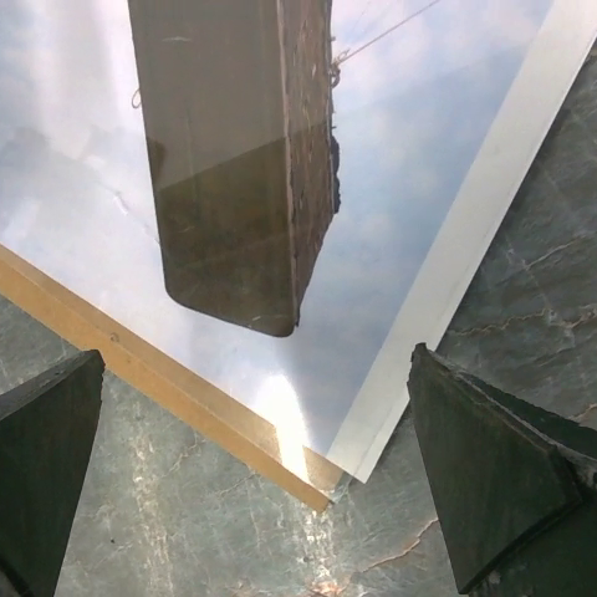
left or right to line up w/ the brown backing board at pixel x=198, y=403? Reply in plain English.
In the photo, the brown backing board at pixel x=198, y=403 is found to the left of the gripper.

what sideways move puts the gripper in line with the dark brown wooden block at pixel x=234, y=56, in m? Reply in plain English.
Relative to the jaws, the side-to-side position of the dark brown wooden block at pixel x=234, y=56 is 0.008m left.

how far forward along the tool axis is the brown backing board at pixel x=198, y=403 relative to the finger tips
(in m) Reply in plain English.
Along the gripper's pointing direction, the brown backing board at pixel x=198, y=403 lies ahead of the fingertips by 0.023m.

